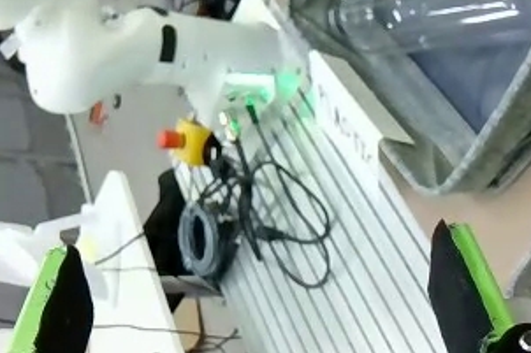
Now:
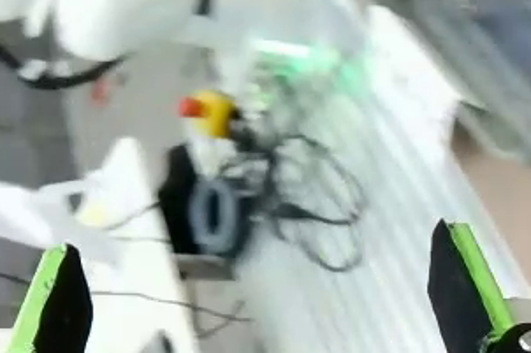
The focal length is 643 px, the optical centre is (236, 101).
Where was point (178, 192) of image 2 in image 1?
[167, 218]
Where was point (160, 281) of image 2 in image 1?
[151, 310]
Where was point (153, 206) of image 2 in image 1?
[141, 236]
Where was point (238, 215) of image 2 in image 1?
[219, 239]
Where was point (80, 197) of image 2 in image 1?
[74, 231]
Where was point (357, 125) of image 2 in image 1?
[322, 150]
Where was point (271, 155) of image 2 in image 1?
[245, 180]
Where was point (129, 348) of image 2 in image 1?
out of view
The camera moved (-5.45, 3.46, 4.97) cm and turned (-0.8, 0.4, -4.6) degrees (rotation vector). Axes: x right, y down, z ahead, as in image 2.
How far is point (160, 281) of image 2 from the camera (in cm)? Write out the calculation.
Same point in image 1: (151, 310)
Lens distortion: too large to triangulate
Depth ≈ 102.6 cm
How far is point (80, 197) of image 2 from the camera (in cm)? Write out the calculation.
Same point in image 1: (74, 231)
Lens distortion: too large to triangulate
Depth ≈ 132.6 cm
